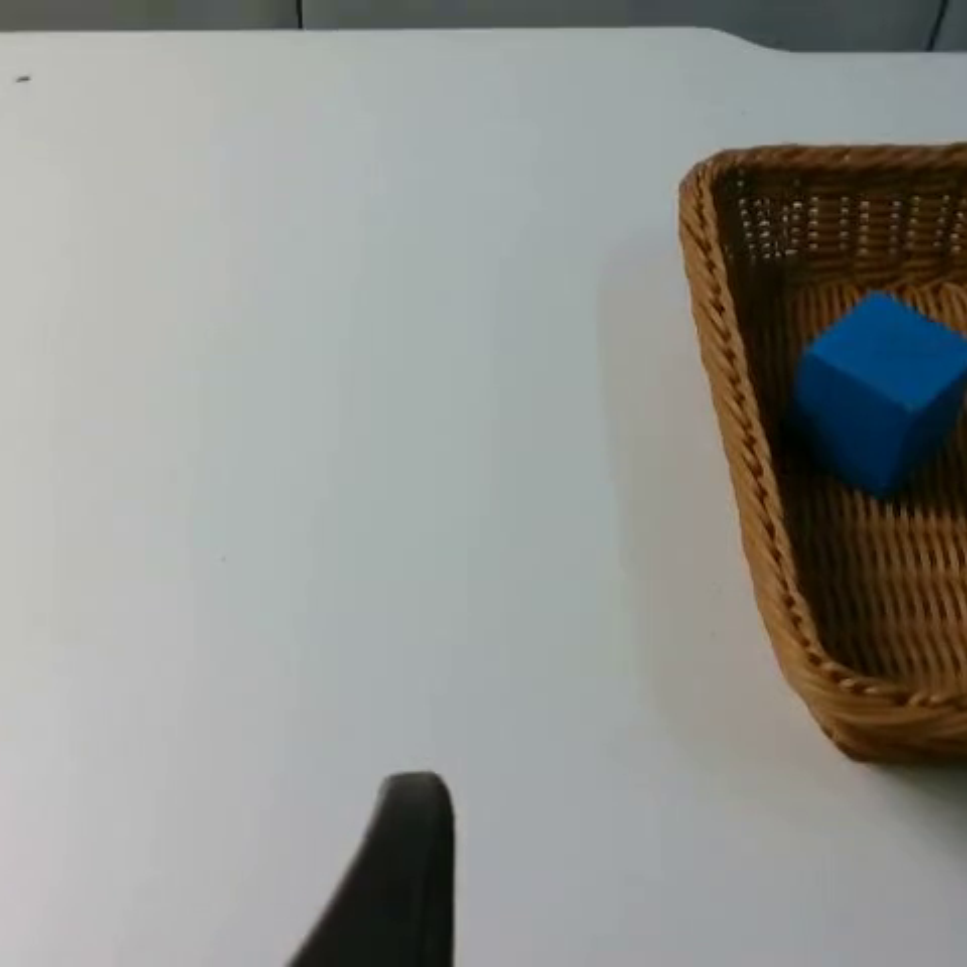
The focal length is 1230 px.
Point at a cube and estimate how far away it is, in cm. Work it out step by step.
Pixel: (887, 387)
Edges: (833, 471), (919, 313)
Size in pixels = sqrt((919 - 833)^2 + (471 - 313)^2) = 180 px
True size ≈ 7.0 cm
Depth = focal length * true size / size in pixels = 1230 * 7.0 / 180 = 47.8 cm
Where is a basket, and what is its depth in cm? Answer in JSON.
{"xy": [738, 424], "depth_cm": 46.5}
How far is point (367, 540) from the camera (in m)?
0.508
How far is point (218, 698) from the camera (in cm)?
46.1
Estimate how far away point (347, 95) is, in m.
0.728
